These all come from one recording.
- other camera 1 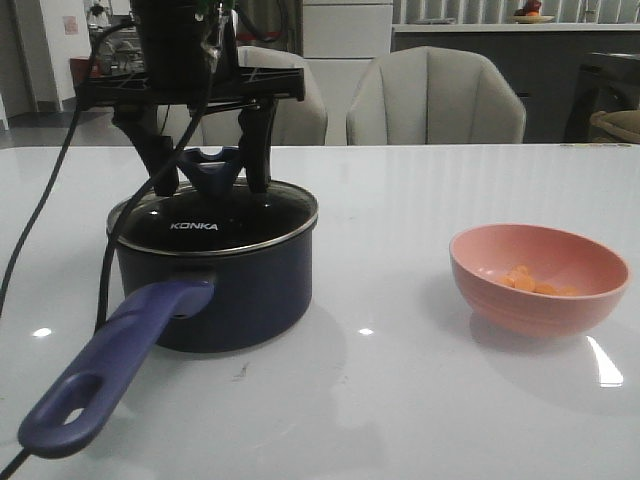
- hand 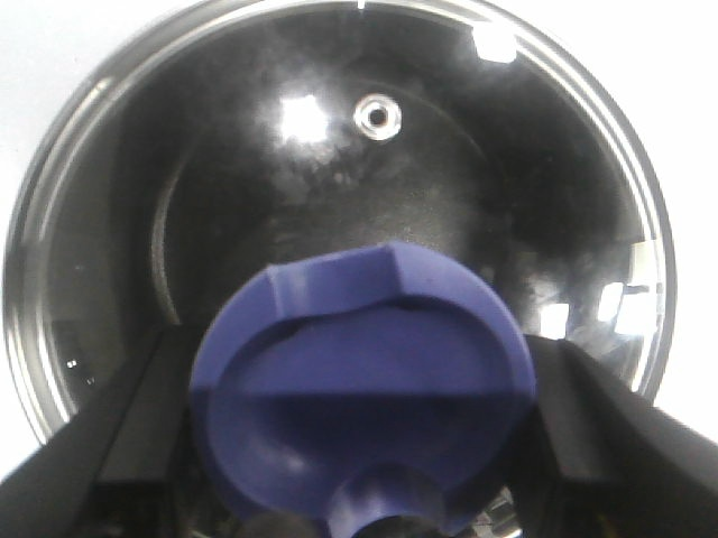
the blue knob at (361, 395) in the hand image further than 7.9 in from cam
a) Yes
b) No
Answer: b) No
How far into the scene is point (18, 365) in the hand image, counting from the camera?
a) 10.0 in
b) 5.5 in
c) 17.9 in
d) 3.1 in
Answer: b) 5.5 in
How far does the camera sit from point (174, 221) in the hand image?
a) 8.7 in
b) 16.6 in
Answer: a) 8.7 in
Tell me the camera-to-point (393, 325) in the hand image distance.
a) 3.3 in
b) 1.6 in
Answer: a) 3.3 in
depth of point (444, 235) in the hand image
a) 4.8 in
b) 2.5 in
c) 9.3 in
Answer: c) 9.3 in
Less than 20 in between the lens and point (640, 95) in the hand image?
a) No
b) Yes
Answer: b) Yes
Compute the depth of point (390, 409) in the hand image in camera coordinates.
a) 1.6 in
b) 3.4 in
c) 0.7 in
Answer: b) 3.4 in
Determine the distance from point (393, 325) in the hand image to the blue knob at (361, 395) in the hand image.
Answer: 0.5 in
